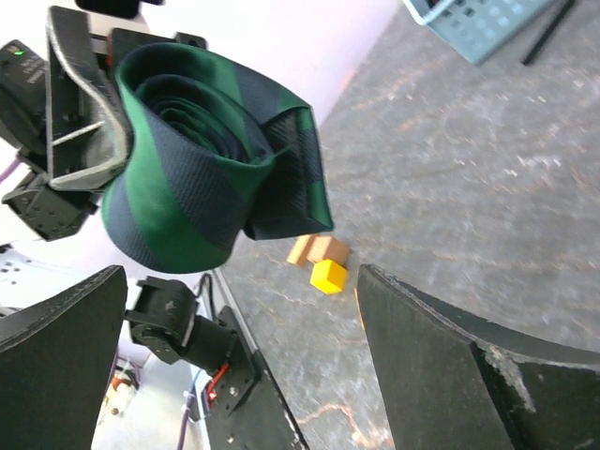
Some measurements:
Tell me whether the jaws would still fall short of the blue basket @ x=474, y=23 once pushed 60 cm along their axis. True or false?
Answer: false
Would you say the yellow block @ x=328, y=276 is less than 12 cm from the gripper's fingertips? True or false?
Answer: false
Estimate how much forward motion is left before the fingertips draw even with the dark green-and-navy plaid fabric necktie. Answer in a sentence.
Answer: I'd say 2.2 cm.
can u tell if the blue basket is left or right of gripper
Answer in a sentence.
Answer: That's right.
